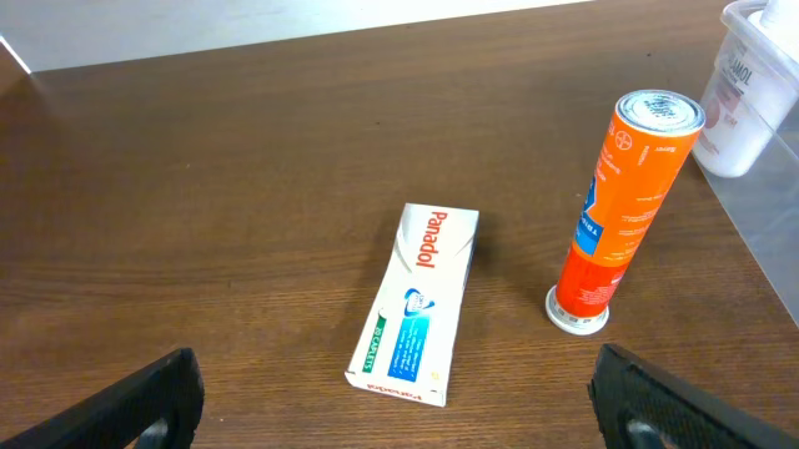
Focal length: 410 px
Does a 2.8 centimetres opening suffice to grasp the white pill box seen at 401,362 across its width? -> No
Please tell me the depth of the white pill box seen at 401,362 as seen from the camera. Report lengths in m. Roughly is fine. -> Approx. 0.20 metres
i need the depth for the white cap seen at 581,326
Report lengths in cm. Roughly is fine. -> Approx. 23 centimetres
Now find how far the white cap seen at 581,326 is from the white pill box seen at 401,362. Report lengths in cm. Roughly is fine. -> Approx. 10 centimetres
